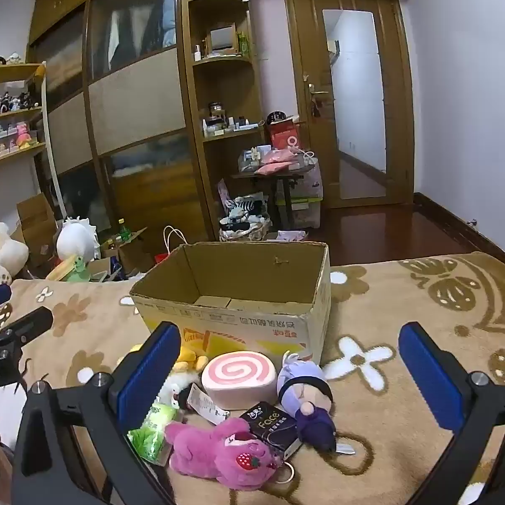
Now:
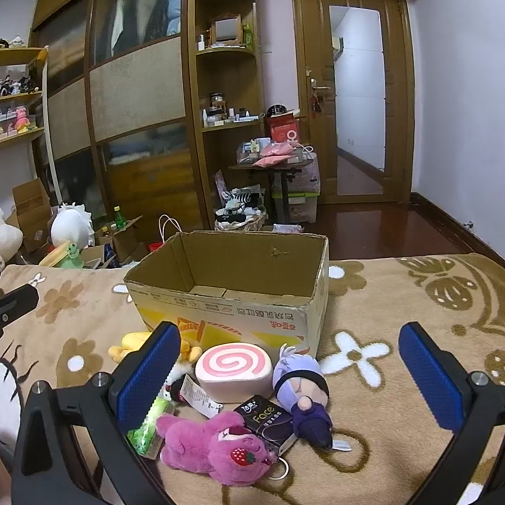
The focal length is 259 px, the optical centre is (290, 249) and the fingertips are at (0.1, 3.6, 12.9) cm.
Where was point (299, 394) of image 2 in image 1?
[302, 400]
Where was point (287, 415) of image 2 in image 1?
[292, 420]
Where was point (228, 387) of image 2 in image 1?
[233, 394]
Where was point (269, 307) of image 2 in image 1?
[271, 316]
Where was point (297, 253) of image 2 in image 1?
[298, 261]
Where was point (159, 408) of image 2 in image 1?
[168, 416]
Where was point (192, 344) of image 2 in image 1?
[199, 353]
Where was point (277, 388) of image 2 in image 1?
[281, 394]
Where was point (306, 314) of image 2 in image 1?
[307, 322]
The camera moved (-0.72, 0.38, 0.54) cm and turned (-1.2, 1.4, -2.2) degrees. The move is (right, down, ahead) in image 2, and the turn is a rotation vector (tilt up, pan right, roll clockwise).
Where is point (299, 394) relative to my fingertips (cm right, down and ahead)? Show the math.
Match in image 1: (302, 400)
Lens distortion: too large to triangulate
Estimated depth ≈ 20.4 cm
Right of the camera ≈ 0.8 cm
Down from the camera ≈ 12.9 cm
From the fingertips = (right, down, depth) − fingertips = (0.8, 12.9, 20.4) − (0.1, 3.6, 12.9) = (0.7, 9.3, 7.5) cm
Is that point where the fingertips would close? no
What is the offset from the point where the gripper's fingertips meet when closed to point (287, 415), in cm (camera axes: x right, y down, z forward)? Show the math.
Match in image 1: (292, 420)
Lens distortion: too large to triangulate
Estimated depth ≈ 21.4 cm
Right of the camera ≈ -0.2 cm
Down from the camera ≈ 16.2 cm
From the fingertips = (right, down, depth) − fingertips = (-0.2, 16.2, 21.4) − (0.1, 3.6, 12.9) = (-0.3, 12.6, 8.5) cm
Is that point where the fingertips would close? no
